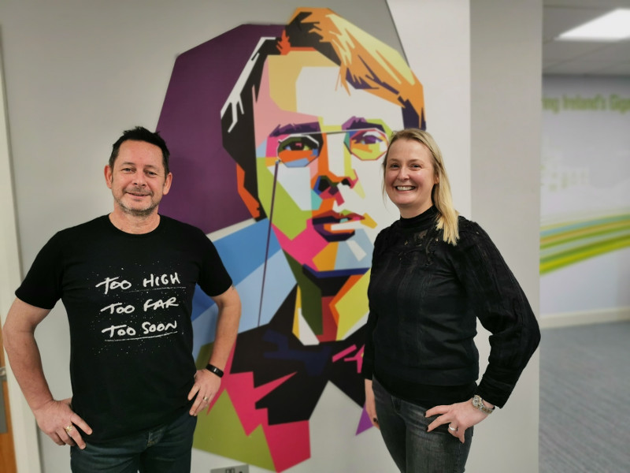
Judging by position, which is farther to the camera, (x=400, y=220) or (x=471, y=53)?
(x=471, y=53)

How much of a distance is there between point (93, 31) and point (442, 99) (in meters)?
1.46

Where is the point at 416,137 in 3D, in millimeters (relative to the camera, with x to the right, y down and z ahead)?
(316, -307, 1186)

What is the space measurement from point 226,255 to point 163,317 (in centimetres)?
45

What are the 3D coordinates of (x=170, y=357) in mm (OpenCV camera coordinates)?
(-457, 382, 1208)

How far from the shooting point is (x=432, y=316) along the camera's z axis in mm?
1110

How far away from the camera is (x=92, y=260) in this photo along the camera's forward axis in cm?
115

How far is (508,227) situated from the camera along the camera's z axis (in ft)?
5.99

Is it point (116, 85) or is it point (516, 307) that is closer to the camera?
point (516, 307)

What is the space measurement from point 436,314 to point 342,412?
2.82 ft

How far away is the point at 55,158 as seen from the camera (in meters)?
1.48

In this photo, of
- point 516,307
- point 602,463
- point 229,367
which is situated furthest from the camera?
point 602,463

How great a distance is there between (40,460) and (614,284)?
5.53 metres

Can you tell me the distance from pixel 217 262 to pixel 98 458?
0.69m

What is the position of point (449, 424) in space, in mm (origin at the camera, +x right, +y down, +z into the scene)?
(388, 543, 1105)

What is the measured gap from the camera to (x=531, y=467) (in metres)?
1.87

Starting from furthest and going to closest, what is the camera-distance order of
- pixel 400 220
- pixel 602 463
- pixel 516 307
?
pixel 602 463 > pixel 400 220 > pixel 516 307

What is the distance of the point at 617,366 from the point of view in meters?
3.39

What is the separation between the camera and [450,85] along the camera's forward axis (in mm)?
1719

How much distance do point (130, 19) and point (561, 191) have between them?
178 inches

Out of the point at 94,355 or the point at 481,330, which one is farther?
the point at 481,330

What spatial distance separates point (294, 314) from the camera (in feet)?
5.48

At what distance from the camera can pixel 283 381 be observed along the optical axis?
1.67 meters
